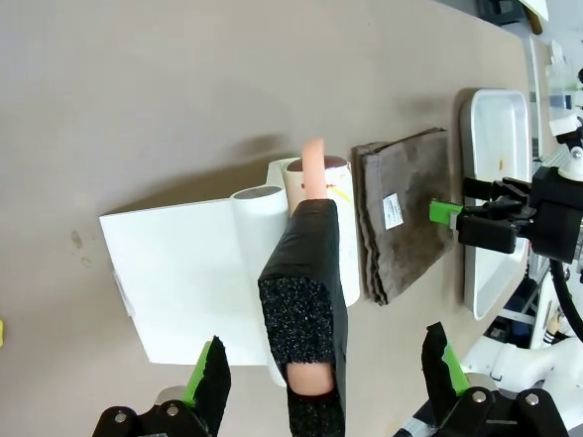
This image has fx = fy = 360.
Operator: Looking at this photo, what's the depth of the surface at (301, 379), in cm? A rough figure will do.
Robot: Estimated at 11 cm.
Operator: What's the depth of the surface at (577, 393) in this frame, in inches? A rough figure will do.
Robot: Looks like 21 in.
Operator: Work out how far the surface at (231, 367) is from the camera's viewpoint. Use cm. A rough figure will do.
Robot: Looks like 26 cm.
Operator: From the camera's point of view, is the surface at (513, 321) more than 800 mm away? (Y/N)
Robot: Y
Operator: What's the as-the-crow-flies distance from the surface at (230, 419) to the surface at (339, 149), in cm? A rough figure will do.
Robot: Roughly 25 cm.
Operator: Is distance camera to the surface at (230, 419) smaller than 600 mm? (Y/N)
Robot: Y
